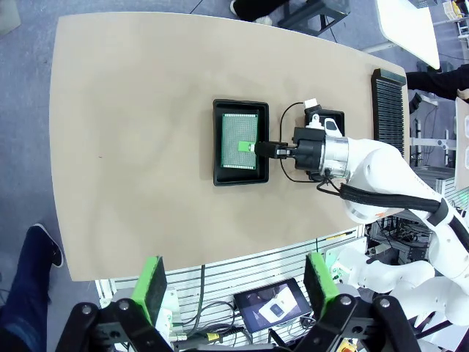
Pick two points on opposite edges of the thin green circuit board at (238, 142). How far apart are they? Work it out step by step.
Physical size: about 12.7 cm
Endpoints: (238, 167), (240, 113)
Size in pixels = sqrt((240 - 238)^2 + (167 - 113)^2) = 54 px
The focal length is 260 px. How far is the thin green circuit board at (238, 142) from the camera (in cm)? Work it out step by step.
Distance = focal length * physical size / size in pixels = 260 * 12.7 / 54 = 61.1 cm
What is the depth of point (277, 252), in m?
0.877
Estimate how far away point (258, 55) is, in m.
0.603
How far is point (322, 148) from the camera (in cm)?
50.5
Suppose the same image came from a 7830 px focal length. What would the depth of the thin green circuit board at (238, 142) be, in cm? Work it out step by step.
Distance = focal length * physical size / size in pixels = 7830 * 12.7 / 54 = 1841.5 cm
